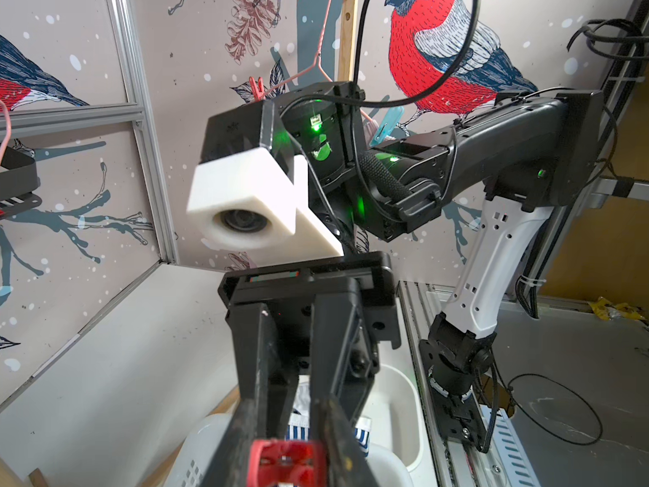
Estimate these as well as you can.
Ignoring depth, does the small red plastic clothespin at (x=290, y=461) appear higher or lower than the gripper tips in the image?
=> lower
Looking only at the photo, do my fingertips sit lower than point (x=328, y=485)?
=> no
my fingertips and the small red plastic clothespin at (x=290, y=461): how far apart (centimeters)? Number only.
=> 1.8
